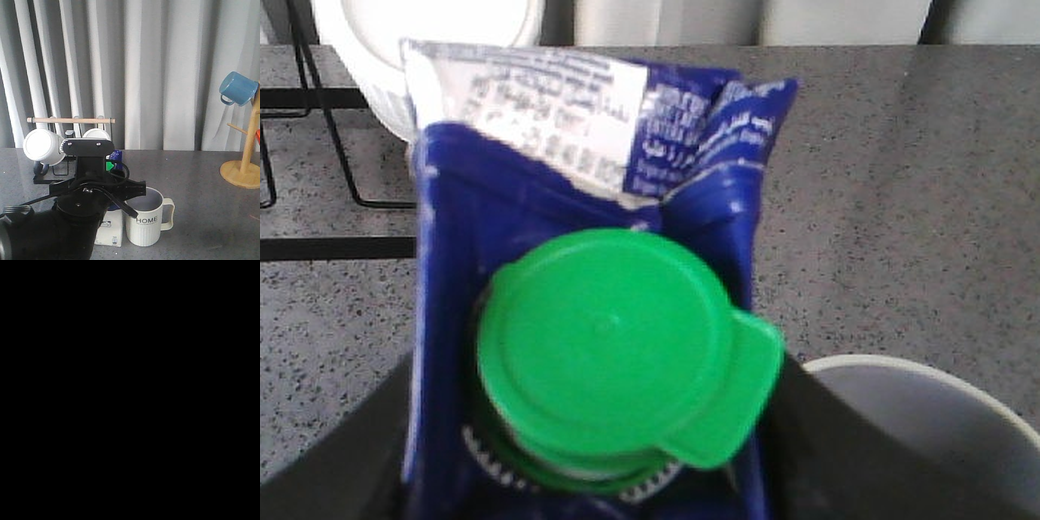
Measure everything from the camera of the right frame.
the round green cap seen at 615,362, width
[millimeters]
It's about 33 millimetres across.
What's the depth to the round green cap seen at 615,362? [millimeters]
78 millimetres, roughly.
